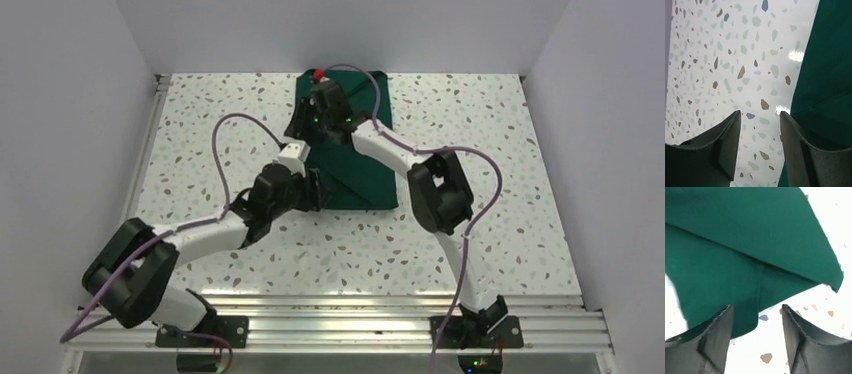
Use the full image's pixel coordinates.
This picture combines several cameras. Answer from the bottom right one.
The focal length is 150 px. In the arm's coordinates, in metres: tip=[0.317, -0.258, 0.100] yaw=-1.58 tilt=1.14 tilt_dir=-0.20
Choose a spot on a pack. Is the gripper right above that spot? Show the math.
Pack: pixel (736, 245)
Where the gripper would land: (750, 308)
Gap right in the picture ≈ -0.021 m
Gap up in the picture ≈ 0.073 m
Picture right, in the arm's axes = (cos(yaw), sin(yaw)) = (cos(-1.58), sin(-1.58)) = (-0.009, -1.000)
Picture up, in the arm's axes = (-sin(yaw), cos(yaw)) = (1.000, -0.009)
Move = gap right · picture right + gap up · picture up = -0.021 · (-0.009, -1.000) + 0.073 · (1.000, -0.009) = (0.073, 0.020) m
Target = tip + move = (0.317, -0.258) + (0.073, 0.020) = (0.390, -0.238) m
Length of the move = √(0.073² + 0.020²) = 0.076 m
Lined up (within 0.02 m)? 0.076 ≥ 0.02, so no
